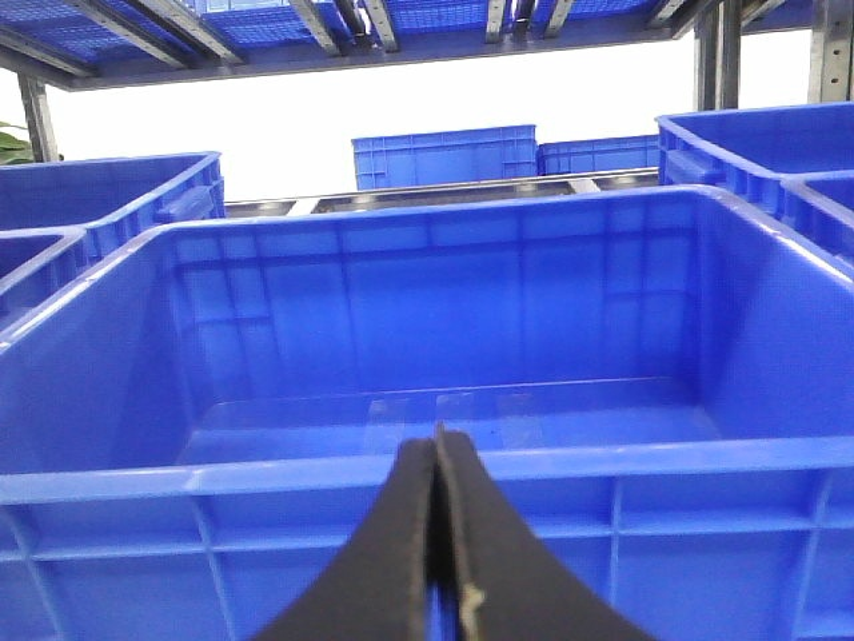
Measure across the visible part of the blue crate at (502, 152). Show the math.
Physical size ≈ 42.7 cm
Edge pixels: (355, 164), (535, 150)
Size in the image = sqrt((535 - 355)^2 + (164 - 150)^2) = 181 px
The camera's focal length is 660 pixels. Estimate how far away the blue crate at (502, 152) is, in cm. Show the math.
Distance from the camera = focal length * physical size / size in the image = 660 * 42.7 / 181 = 155.7 cm
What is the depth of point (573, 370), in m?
0.545
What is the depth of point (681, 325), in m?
0.522
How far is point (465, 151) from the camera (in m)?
1.556
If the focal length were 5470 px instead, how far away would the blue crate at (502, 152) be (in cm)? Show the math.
Distance from the camera = focal length * physical size / size in the image = 5470 * 42.7 / 181 = 1290.4 cm
